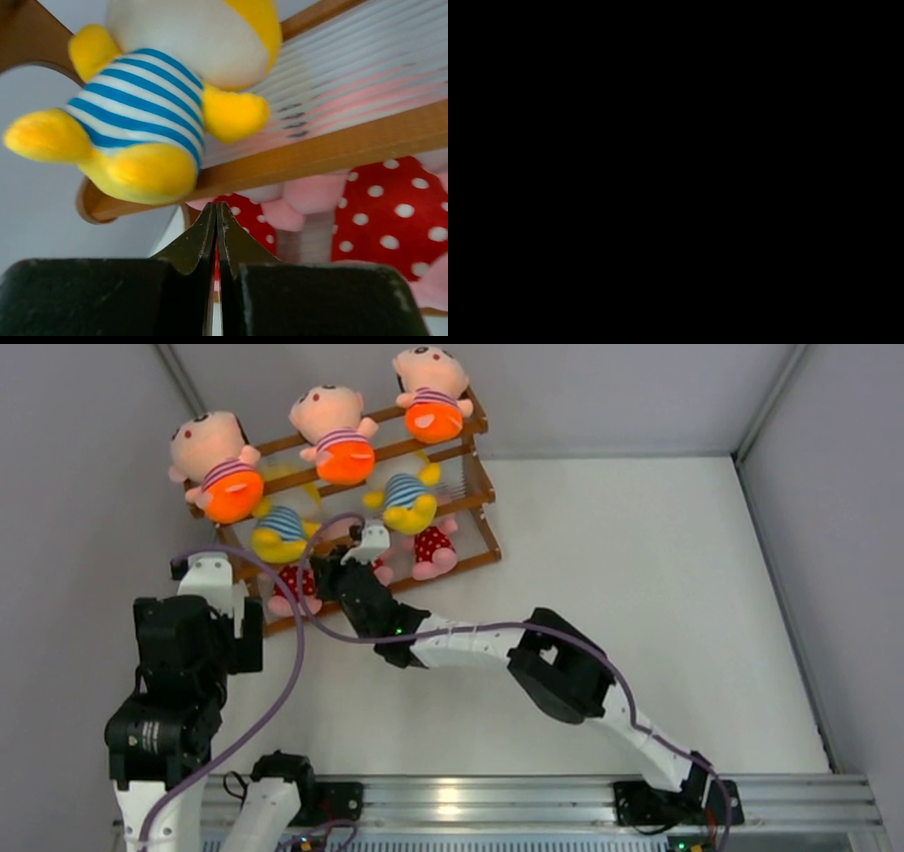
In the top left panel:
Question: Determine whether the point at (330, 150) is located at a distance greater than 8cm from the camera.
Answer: yes

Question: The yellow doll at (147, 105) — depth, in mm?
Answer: I'd estimate 142mm.

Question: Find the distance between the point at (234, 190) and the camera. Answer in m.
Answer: 0.158m, roughly.

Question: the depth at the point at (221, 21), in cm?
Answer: Its depth is about 15.4cm.

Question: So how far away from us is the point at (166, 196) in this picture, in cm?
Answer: Around 14.5cm.

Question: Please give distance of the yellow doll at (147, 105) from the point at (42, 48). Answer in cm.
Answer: Straight line: 14.9cm.

